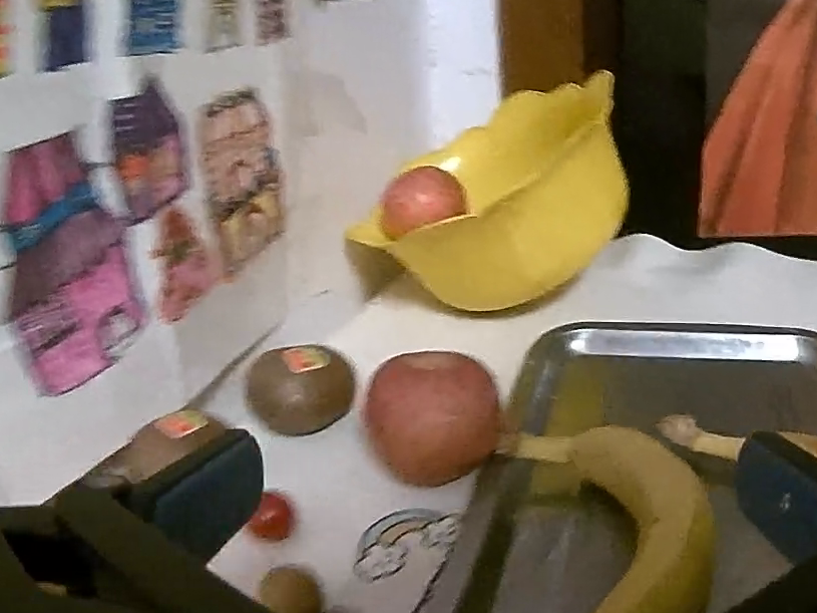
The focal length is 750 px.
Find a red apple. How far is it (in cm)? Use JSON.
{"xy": [434, 418], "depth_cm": 33.8}
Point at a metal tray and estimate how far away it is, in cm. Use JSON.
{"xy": [540, 545], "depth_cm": 31.2}
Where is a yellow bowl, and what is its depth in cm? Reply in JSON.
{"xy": [562, 156], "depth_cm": 45.6}
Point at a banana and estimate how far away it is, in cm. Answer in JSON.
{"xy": [663, 590], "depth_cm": 24.8}
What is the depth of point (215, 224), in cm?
39.0
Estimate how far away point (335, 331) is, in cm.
52.3
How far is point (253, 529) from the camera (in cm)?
31.0
